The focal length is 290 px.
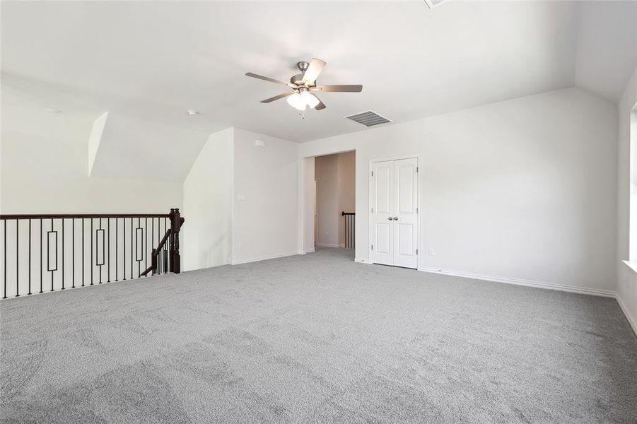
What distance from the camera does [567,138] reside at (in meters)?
3.94

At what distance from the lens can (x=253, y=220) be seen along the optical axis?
6.18 metres

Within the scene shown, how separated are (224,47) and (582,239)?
16.4ft

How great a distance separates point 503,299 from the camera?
11.6 feet

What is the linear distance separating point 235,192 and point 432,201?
377 centimetres

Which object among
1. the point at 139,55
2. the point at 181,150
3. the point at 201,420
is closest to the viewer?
the point at 201,420

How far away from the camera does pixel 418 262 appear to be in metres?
5.27

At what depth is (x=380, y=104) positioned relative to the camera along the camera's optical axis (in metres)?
4.54

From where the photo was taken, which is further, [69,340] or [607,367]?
[69,340]

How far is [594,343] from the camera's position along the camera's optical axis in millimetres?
2375

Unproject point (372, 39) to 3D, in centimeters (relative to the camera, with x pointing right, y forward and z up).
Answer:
(53, 281, 167)

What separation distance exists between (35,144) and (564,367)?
803 cm

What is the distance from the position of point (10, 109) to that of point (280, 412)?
6283 mm

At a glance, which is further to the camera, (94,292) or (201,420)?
(94,292)

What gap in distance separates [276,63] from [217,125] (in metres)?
2.93

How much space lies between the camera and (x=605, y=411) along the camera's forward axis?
1586 mm

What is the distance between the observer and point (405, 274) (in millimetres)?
4922

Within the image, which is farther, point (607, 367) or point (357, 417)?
point (607, 367)

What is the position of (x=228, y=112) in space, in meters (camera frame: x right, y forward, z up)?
(-1.53, 4.91, 1.69)

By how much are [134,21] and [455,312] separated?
4194 mm

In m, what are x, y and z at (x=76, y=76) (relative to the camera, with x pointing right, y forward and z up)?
(-2.98, 3.57, 1.67)

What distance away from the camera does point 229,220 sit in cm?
592

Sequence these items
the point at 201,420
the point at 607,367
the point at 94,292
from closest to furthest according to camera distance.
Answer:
the point at 201,420 < the point at 607,367 < the point at 94,292
